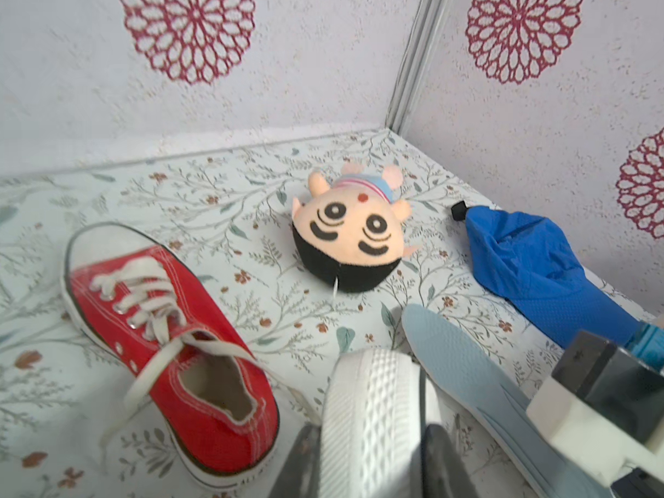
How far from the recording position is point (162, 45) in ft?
1.626

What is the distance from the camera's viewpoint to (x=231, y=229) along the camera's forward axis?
0.460 meters

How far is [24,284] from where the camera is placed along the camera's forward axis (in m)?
0.345

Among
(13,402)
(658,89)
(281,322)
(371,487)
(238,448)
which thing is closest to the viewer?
(371,487)

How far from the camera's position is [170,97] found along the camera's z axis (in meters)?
0.539

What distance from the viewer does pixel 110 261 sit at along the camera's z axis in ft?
1.097

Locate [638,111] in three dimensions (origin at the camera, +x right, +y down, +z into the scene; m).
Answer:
(0.490, -0.206, 0.518)

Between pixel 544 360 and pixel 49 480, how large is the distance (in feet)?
1.470

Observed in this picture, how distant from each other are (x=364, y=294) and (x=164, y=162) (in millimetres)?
315

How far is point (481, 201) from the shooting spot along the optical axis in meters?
0.670

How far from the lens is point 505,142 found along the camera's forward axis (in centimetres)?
69.3

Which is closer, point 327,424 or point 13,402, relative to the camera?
point 327,424

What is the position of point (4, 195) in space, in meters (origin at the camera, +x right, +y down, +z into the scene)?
(-0.319, -0.051, 0.411)

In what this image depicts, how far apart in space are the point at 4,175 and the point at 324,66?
0.464 meters

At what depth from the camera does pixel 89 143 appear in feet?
1.674

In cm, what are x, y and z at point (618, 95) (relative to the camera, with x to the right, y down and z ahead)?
(46.7, -23.5, 53.2)

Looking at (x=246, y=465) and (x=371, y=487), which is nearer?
(x=371, y=487)

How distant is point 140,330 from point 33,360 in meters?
0.078

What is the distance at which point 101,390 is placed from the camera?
29.2 centimetres

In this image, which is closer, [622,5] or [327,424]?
[327,424]

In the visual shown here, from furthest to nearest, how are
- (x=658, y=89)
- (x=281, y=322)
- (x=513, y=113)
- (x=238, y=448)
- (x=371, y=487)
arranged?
1. (x=513, y=113)
2. (x=658, y=89)
3. (x=281, y=322)
4. (x=238, y=448)
5. (x=371, y=487)

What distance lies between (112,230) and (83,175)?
0.147 m

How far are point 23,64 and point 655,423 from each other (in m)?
0.583
